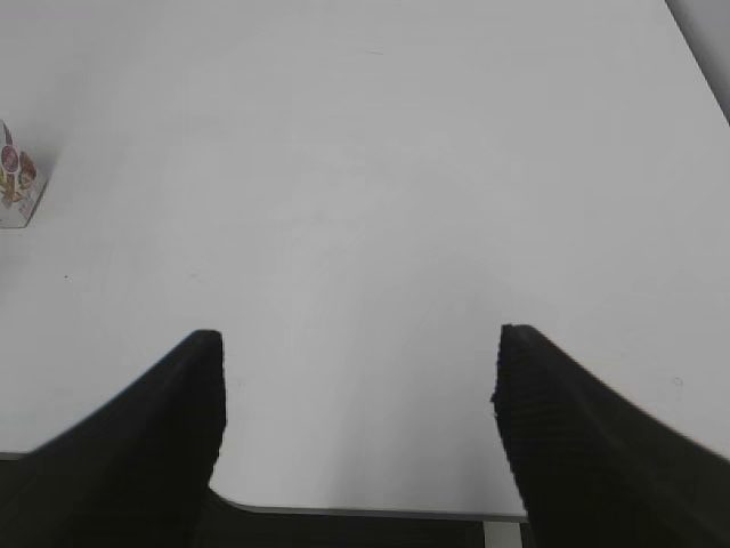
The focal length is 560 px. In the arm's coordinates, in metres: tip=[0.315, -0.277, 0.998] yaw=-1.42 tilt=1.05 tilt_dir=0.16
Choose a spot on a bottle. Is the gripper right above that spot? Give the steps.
Bottle: pixel (18, 186)
Where the gripper would land: (365, 543)
Offset right in the image ≈ -0.244 m
Offset up in the image ≈ 0.231 m
Image right, in the arm's axes = (cos(yaw), sin(yaw)) = (cos(-1.42), sin(-1.42)) = (0.150, -0.989)
Image up, in the arm's axes = (-sin(yaw), cos(yaw)) = (0.989, 0.150)
Move = offset right × image right + offset up × image up = -0.244 × (0.150, -0.989) + 0.231 × (0.989, 0.150) = (0.192, 0.276) m
Target = tip + move = (0.315, -0.277) + (0.192, 0.276) = (0.507, -0.001) m
Distance to move = √(0.192² + 0.276²) = 0.336 m
Lined up (within 0.02 m)? 0.336 ≥ 0.02, so no
